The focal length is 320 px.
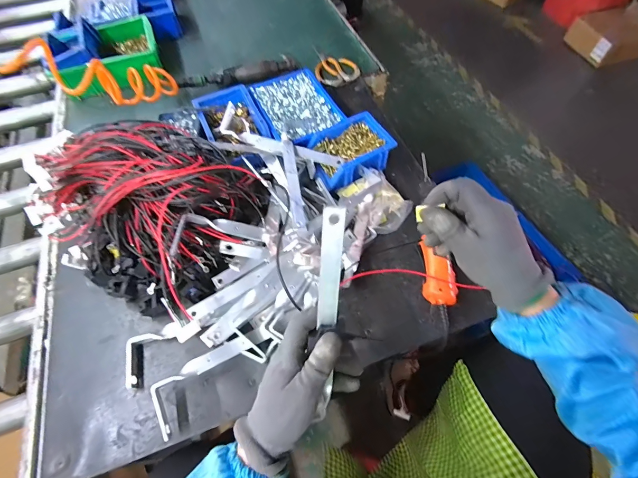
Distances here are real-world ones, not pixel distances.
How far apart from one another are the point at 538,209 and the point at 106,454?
1.69 meters

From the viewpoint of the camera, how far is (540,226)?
1.45m

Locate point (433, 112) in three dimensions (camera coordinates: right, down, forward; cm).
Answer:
(69.3, -76.6, 193.5)

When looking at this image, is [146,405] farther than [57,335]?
No

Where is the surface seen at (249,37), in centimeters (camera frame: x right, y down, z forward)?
(-20.1, -57.8, 92.1)

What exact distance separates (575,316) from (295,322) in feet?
0.85

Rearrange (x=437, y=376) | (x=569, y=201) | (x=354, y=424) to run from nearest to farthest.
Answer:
(x=437, y=376) → (x=354, y=424) → (x=569, y=201)

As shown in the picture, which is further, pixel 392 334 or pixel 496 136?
pixel 496 136

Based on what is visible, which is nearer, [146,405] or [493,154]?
[146,405]

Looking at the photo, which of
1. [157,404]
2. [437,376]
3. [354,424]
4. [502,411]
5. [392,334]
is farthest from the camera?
[354,424]

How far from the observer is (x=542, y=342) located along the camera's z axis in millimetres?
304

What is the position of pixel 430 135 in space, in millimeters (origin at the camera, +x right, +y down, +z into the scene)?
(673, -625, 1934)

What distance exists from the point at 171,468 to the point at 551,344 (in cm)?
62.4

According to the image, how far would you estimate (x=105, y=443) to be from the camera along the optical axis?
42.6 centimetres

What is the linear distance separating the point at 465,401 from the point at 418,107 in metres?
1.86

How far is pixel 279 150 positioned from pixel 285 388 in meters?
0.42

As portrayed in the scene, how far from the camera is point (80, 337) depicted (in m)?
0.51

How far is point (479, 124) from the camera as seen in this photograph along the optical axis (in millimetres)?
1808

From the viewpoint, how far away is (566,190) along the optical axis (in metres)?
1.55

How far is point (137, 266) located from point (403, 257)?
1.437 feet

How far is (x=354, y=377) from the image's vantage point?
1.135 ft

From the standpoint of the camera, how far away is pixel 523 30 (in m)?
2.21

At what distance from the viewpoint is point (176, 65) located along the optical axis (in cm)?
86.9
